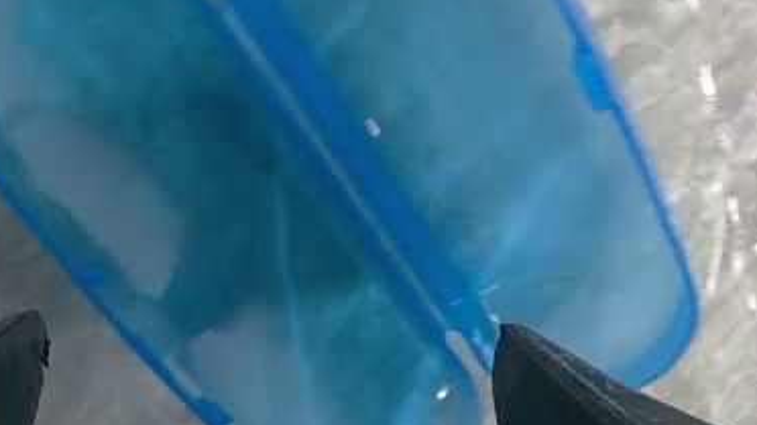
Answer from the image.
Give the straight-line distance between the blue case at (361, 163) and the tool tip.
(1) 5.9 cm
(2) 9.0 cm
(1) 5.9 cm
